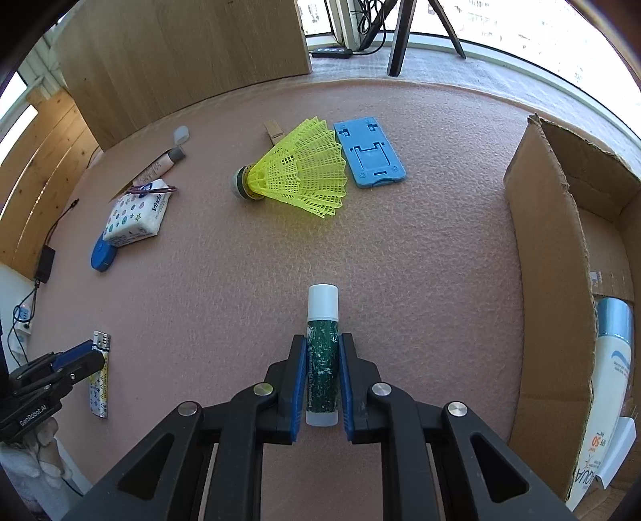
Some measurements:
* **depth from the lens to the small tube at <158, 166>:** 21.0 centimeters
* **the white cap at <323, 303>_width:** 1.5 centimeters
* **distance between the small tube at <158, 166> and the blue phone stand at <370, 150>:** 22.4 centimeters
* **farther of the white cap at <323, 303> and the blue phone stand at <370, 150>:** the blue phone stand
